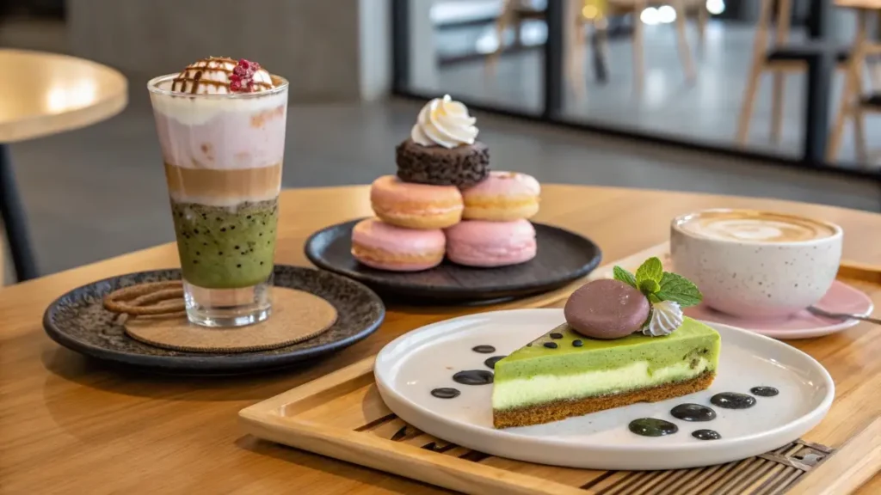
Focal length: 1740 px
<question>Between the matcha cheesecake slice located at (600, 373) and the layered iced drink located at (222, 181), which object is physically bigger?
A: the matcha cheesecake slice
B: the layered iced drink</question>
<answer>B: the layered iced drink</answer>
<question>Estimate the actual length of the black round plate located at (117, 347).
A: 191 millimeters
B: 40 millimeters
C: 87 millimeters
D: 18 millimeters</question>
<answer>A: 191 millimeters</answer>
